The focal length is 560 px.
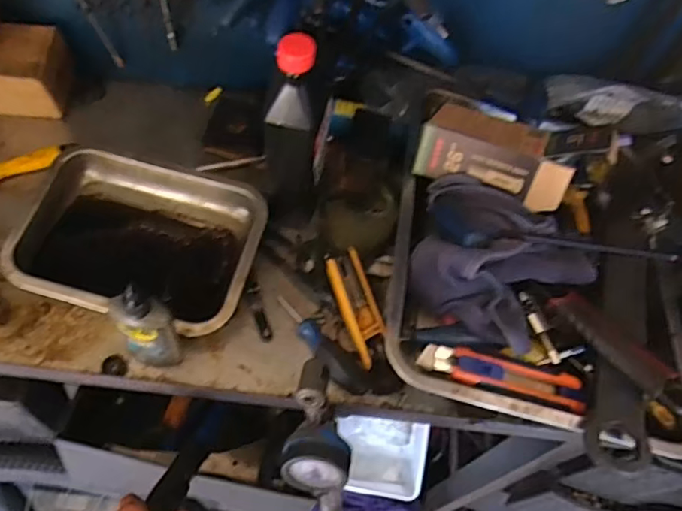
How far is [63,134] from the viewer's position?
0.725 meters

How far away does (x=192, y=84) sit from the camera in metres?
0.749

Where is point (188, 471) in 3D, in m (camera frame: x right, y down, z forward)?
(-0.166, 0.235, 0.600)

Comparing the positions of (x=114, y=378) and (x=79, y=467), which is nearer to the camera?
(x=114, y=378)

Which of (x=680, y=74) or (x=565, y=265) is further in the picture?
(x=680, y=74)

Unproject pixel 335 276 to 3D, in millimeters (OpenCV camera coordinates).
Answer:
(-6, 23, 605)

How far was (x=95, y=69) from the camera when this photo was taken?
2.372 feet

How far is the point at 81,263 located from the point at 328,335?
295mm

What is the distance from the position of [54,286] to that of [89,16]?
322 millimetres

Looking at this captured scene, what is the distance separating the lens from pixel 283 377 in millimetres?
579

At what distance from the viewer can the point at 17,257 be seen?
0.575 meters

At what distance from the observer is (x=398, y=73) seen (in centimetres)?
67.9

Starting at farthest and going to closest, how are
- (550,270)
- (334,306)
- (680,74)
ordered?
(680,74) > (334,306) > (550,270)

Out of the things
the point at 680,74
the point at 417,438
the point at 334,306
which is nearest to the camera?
the point at 334,306

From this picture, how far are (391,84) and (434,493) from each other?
0.898m

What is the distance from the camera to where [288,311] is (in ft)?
2.024

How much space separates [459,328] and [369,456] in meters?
0.816

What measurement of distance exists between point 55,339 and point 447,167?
1.436 feet

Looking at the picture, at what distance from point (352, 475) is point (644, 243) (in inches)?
33.67

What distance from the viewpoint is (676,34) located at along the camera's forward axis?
650 millimetres

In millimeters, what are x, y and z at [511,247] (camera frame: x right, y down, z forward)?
(152, -7, 517)

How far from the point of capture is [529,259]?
533 mm

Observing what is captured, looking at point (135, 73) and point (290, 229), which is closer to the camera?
point (290, 229)
